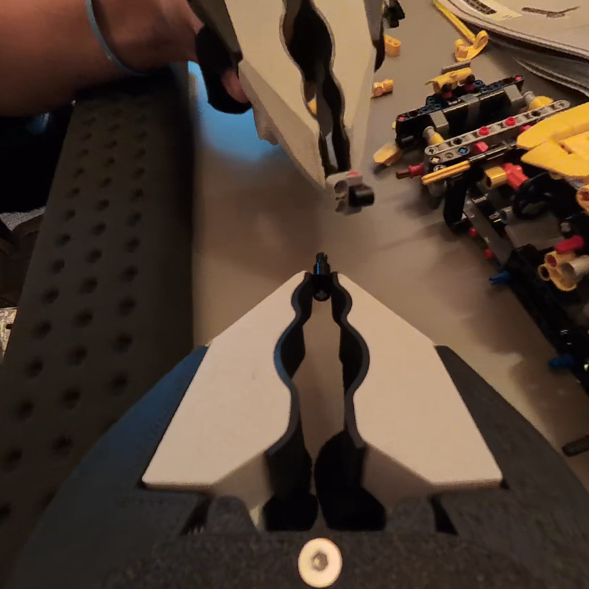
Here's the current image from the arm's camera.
what depth is the spot at (261, 277) at
Options: 213 mm | 130 mm
Answer: 213 mm
Estimate how far from the lens the black perforated board located at (84, 303) is.
Options: 28 mm | 55 mm | 202 mm | 105 mm
Answer: 202 mm
Report the depth value at the connector located at (344, 192).
Options: 286 mm | 150 mm | 547 mm
Answer: 150 mm
Of the spot at (371, 16) and the spot at (221, 391), which has the smaller depth?
Options: the spot at (371, 16) | the spot at (221, 391)
Answer: the spot at (221, 391)
Find the depth of the spot at (395, 256).
Options: 111 mm | 201 mm
Answer: 201 mm
Checking: how far is the spot at (148, 530) from my camera right now?
Options: 277 mm | 57 mm | 126 mm | 26 mm
Answer: 57 mm
